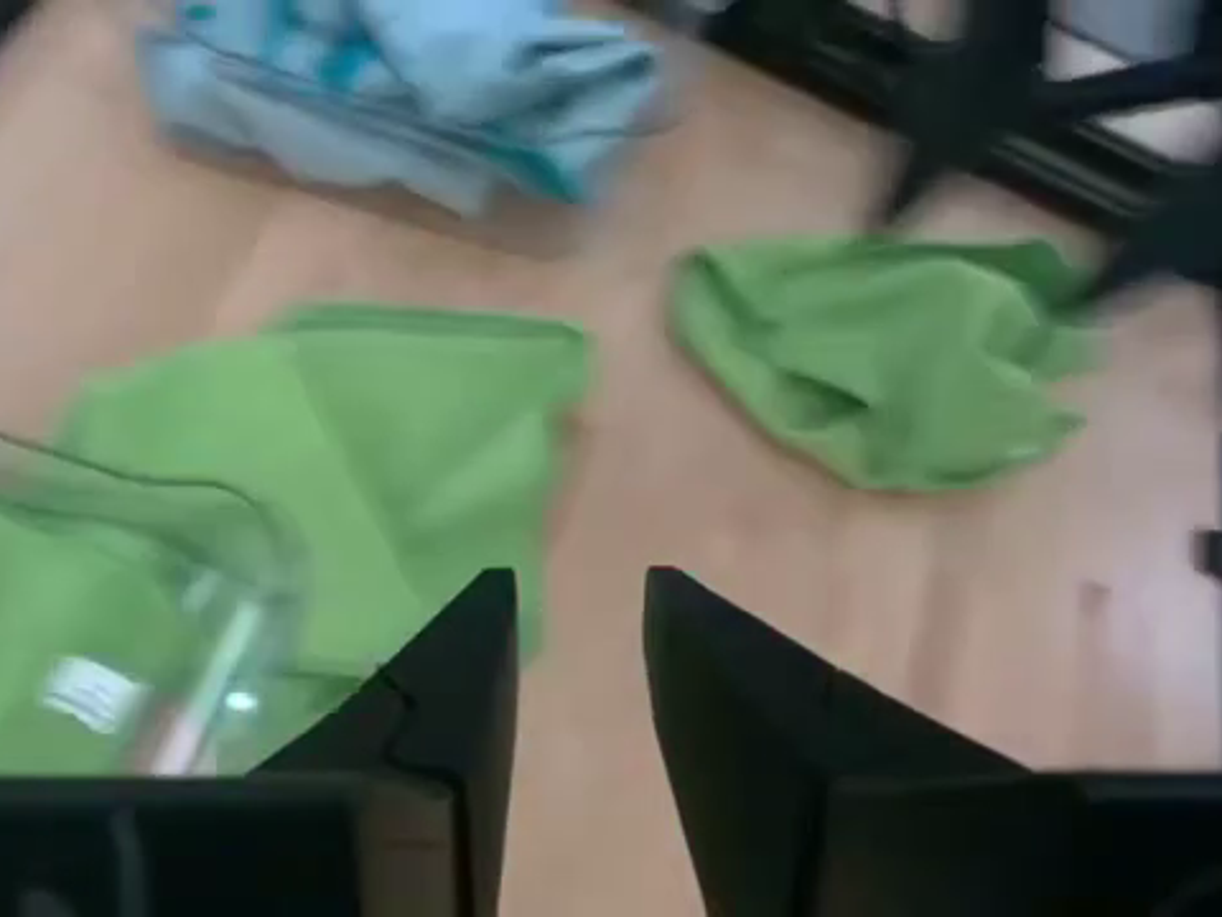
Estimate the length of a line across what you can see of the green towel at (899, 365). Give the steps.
Real size ≈ 19.6 cm
Opposite edges: (703, 365), (1085, 365)
Size in pixels = 1085 - 703 = 382 px
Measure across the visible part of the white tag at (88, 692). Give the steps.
Real size ≈ 3.2 cm
Opposite edges: (51, 674), (129, 712)
Size in pixels = √((129 - 51)² + (712 - 674)²) = 87 px
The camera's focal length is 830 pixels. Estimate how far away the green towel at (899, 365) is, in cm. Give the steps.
Distance = focal length · real size / size in pixels = 830 · 19.6 / 382 = 42.6 cm
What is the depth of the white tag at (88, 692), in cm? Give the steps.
Distance = focal length · real size / size in pixels = 830 · 3.2 / 87 = 30.5 cm
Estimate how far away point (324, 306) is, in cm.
39.4
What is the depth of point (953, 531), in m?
0.44
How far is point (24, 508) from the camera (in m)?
0.32
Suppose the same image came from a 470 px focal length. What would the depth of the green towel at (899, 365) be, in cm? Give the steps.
Distance = focal length · real size / size in pixels = 470 · 19.6 / 382 = 24.1 cm
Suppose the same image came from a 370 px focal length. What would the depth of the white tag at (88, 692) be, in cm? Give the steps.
Distance = focal length · real size / size in pixels = 370 · 3.2 / 87 = 13.6 cm
